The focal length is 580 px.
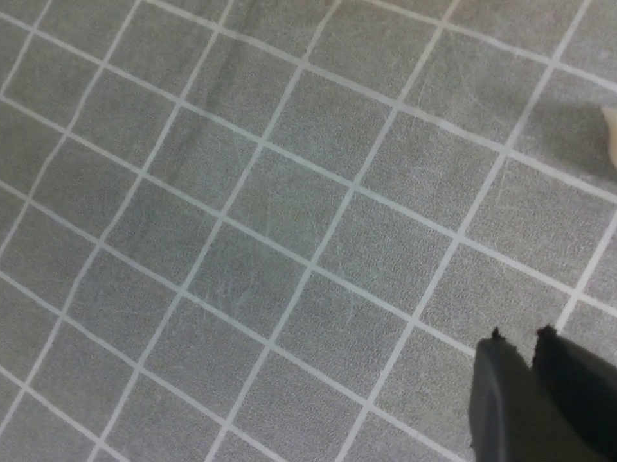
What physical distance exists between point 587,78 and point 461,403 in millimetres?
140

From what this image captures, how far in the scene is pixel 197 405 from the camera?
0.258 m

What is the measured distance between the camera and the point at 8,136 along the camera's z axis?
305 millimetres

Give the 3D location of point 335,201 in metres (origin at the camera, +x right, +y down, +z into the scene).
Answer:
(0.012, -0.013, 0.257)

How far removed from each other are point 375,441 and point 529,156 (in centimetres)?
13.2

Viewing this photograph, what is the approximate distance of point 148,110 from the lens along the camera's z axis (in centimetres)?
28.7

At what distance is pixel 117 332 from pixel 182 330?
0.033 metres

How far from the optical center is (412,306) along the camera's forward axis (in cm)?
24.3

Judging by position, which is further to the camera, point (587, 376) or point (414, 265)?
point (414, 265)

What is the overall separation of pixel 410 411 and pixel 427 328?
1.35 inches

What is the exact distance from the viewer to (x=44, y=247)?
28.9 cm

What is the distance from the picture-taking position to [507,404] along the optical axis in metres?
0.088

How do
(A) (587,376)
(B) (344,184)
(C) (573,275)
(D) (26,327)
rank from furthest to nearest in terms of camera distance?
(D) (26,327), (B) (344,184), (C) (573,275), (A) (587,376)

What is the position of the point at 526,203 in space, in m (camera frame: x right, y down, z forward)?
(0.088, -0.011, 0.239)

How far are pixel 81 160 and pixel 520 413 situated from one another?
259 mm

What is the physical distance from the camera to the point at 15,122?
0.305 meters

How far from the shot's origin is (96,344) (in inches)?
10.79

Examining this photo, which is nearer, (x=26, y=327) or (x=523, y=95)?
(x=523, y=95)

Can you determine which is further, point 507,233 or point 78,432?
point 78,432

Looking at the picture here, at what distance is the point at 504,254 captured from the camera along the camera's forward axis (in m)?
0.238

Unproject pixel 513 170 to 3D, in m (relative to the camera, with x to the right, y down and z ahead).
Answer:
(0.084, -0.025, 0.242)

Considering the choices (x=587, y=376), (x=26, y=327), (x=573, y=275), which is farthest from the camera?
(x=26, y=327)

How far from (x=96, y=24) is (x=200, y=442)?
215 mm
